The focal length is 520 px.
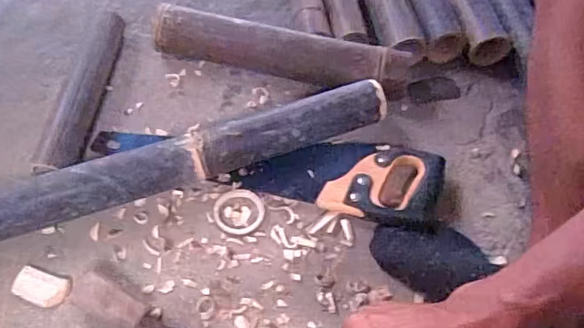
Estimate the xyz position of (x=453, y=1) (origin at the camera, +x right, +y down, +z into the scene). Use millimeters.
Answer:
(250, -252, 817)

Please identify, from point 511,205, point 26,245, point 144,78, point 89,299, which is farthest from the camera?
point 144,78

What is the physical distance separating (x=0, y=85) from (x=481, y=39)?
715mm

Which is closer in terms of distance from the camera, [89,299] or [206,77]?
[89,299]

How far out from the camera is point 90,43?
2.502 ft

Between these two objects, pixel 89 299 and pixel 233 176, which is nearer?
pixel 89 299

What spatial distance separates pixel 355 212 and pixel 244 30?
1.029ft

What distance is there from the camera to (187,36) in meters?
0.74

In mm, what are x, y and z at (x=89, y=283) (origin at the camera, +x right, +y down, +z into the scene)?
(-220, 130, 558)

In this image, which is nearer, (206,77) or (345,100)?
(345,100)

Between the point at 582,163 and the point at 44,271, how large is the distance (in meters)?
0.56

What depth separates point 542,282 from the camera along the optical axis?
0.37 m

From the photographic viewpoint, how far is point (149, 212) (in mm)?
654

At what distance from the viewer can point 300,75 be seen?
30.09 inches

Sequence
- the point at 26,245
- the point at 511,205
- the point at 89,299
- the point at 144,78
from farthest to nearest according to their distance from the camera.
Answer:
the point at 144,78
the point at 511,205
the point at 26,245
the point at 89,299

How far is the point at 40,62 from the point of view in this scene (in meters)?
0.78

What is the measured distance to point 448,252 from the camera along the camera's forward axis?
1.985 ft

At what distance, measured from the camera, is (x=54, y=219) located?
23.80 inches

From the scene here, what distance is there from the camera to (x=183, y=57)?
79.9cm

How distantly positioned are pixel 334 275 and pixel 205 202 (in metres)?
0.19

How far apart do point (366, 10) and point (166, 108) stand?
13.32 inches

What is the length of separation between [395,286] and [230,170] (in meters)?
0.25

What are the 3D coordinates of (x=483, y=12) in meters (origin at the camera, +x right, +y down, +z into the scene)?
(0.289, -0.230, 0.801)
